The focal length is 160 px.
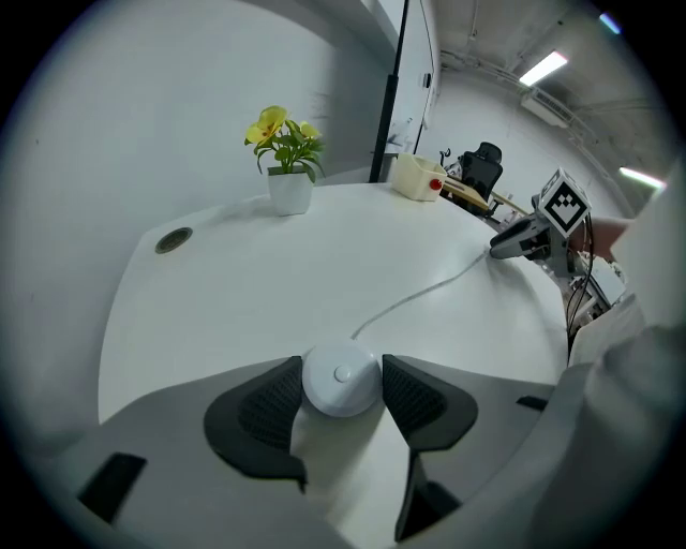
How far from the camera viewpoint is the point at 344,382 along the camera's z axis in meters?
0.101

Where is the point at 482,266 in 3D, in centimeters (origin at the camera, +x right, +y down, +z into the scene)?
(24.2, -1.6, 22.7)

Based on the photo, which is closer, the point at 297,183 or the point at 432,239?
the point at 297,183

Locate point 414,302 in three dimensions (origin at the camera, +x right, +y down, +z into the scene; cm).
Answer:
(7.5, 2.9, 16.0)

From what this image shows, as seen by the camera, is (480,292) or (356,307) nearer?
(356,307)

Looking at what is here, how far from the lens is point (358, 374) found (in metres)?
0.104

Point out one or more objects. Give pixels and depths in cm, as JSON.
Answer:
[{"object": "round tape measure case", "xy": [340, 385], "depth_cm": 10.0}]

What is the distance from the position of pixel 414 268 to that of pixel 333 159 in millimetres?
901

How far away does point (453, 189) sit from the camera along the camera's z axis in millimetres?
975

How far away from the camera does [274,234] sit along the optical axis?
0.213 m

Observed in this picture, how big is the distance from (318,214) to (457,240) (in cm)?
26.7

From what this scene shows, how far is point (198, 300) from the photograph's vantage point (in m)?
0.129

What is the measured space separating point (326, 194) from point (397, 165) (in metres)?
0.236

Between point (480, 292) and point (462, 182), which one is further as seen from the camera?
point (462, 182)

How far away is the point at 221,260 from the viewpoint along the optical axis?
16.9 centimetres

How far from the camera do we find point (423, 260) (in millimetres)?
213

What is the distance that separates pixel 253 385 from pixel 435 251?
10.64 inches

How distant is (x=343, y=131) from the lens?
0.727 m
